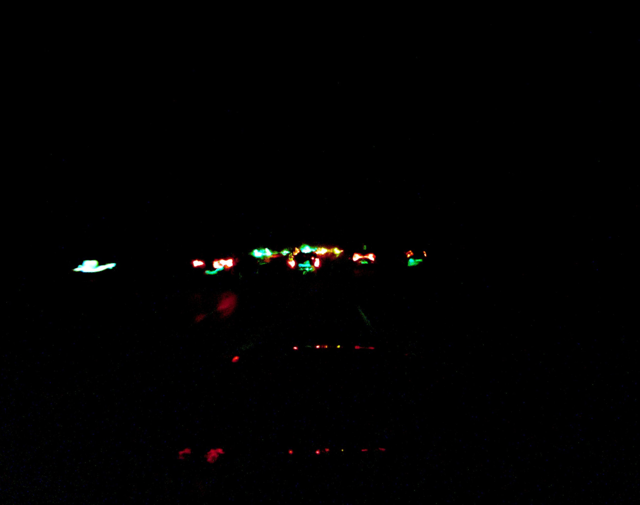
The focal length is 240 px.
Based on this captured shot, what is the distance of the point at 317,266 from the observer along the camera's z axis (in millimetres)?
11598

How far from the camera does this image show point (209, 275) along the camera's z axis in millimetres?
8629

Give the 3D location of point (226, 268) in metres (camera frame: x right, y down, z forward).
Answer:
(-3.66, 0.64, 8.93)

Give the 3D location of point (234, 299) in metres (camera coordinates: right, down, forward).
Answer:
(-2.74, 1.45, 7.29)

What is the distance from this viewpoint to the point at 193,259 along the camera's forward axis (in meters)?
8.64

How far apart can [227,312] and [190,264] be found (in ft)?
12.4

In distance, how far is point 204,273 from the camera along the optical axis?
8.63 m

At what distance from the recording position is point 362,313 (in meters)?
5.52

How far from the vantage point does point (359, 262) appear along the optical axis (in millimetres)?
17478

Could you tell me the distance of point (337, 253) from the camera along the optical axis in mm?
67926

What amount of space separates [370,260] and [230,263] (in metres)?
11.0

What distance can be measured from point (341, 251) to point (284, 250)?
57056 millimetres

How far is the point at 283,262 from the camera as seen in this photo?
37.9 feet

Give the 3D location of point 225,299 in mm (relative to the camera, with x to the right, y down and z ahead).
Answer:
(-2978, 1449, 7217)

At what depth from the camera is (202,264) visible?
869 centimetres
